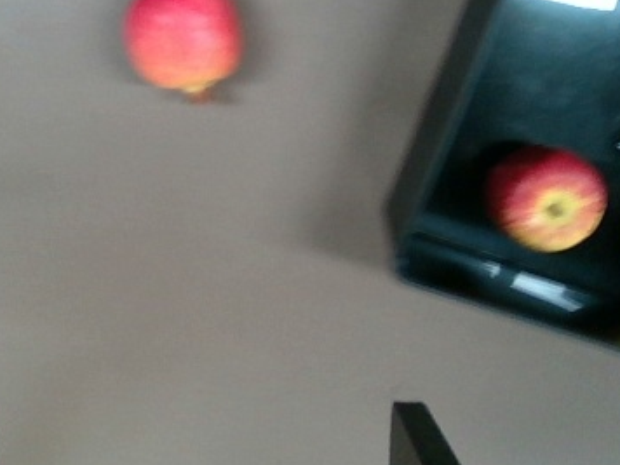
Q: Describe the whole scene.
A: A pale grayish surface is seen from above, with a pinkish-red round fruit lying on it near the top left. On the right is a black open container holding a red and yellow apple. A dark gripper tip pokes in at the bottom edge.
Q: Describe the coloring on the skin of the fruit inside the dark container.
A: Red with a yellow patch
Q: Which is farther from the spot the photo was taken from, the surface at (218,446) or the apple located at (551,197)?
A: the surface at (218,446)
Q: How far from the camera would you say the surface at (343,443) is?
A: I'd say 23.7 inches.
